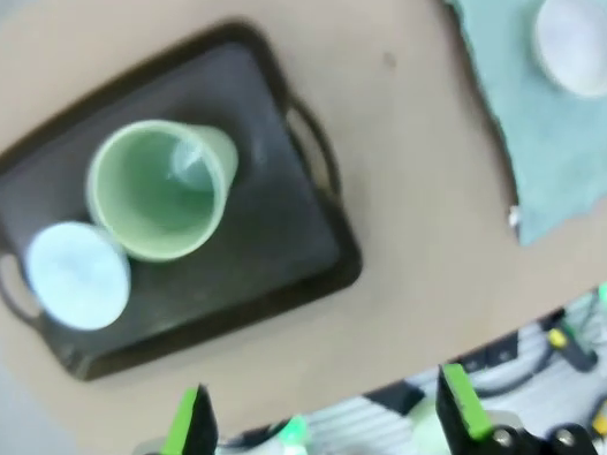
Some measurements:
Prompt: Is pixel (288, 218) further away from the camera than pixel (300, 383)?
Response: no

Prompt: Tell me the distance between the camera and pixel (260, 253). Report lengths in centimeters.
Response: 42.6 cm

Prompt: Is pixel (159, 349) nearer than 100 cm to the camera or not?
Response: yes

Prompt: How far away from the viewer does pixel (315, 51) sit, in centimeters?
Response: 37.8 cm

Prompt: I need to know: is pixel (442, 76) over 25 cm from the camera?
Response: yes

Prompt: Please verify whether the lens is less than 20 cm from pixel (257, 82).
Response: no

Prompt: Please estimate how far pixel (159, 349) lies from pixel (288, 218). Report lengths in centimeters.
Response: 20.4 cm

